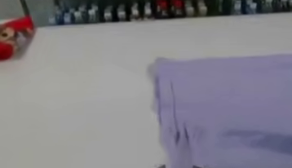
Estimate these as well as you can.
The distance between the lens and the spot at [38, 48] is 61 cm.
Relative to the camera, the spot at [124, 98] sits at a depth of 42 cm.
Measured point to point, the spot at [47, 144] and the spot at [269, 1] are 141 cm apart.
